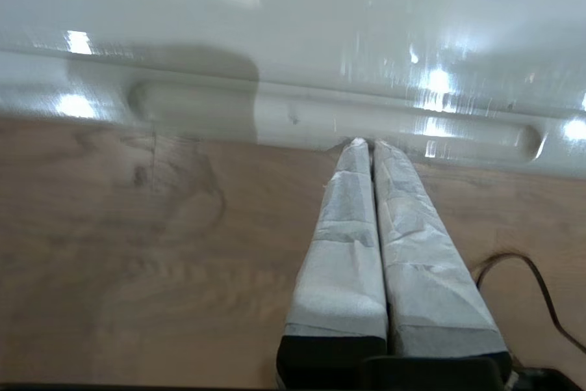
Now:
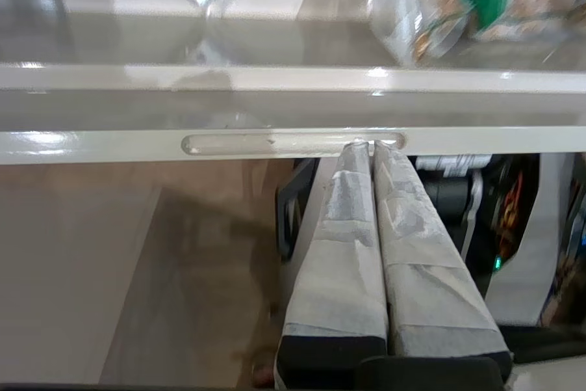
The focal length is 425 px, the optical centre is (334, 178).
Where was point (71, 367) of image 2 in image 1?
out of view
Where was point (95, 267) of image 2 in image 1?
out of view
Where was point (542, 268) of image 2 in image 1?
out of view
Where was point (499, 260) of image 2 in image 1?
out of view
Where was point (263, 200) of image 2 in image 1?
out of view
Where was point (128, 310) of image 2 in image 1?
out of view
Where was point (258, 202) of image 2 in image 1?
out of view
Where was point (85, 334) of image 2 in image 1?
out of view
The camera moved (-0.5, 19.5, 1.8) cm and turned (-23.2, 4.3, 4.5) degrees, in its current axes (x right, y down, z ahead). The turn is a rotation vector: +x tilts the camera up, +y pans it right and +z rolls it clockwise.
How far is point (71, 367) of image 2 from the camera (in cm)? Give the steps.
Match in image 1: out of view, so can't triangulate
Depth by eye ≈ 52.6 cm
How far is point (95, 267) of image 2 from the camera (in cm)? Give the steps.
Match in image 1: out of view, so can't triangulate
Depth by eye ≈ 67.3 cm
